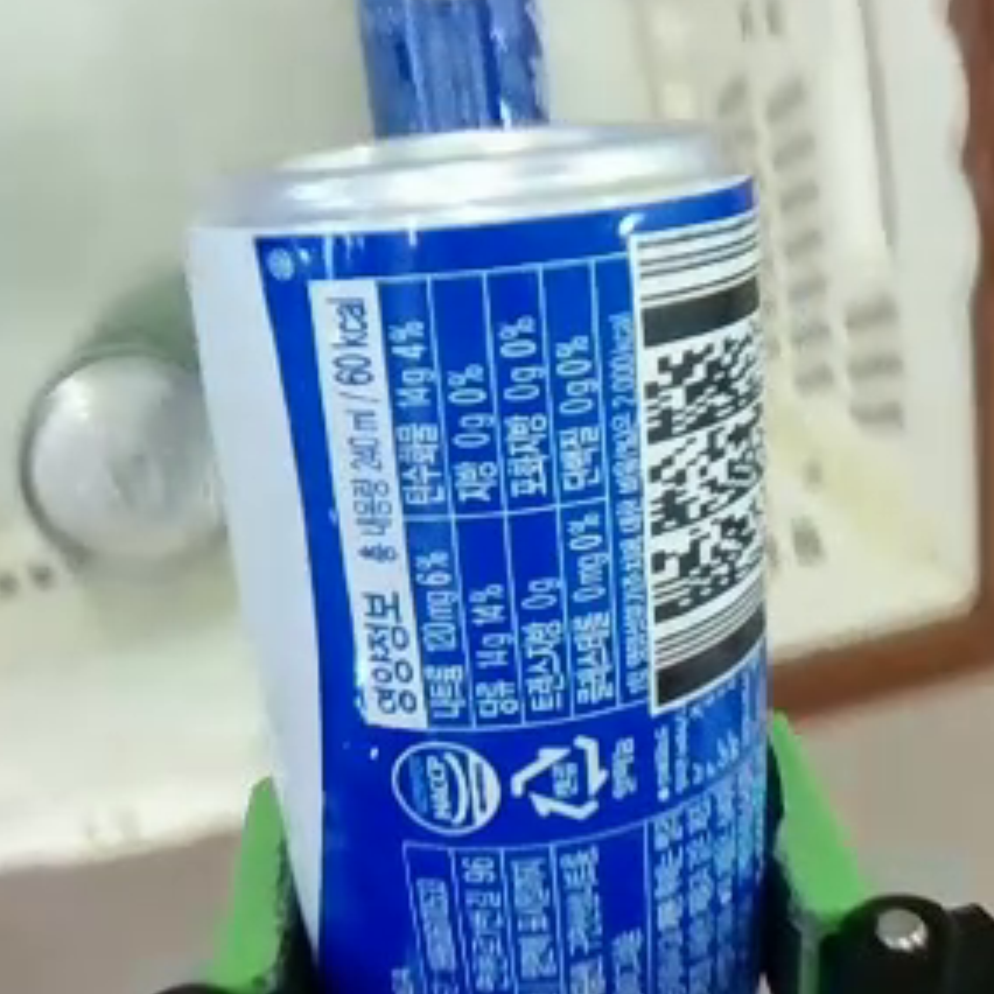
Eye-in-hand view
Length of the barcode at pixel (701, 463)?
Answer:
Roughly 4.0 centimetres at its longest.
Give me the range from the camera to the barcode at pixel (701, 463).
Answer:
Estimated at 10.5 centimetres.
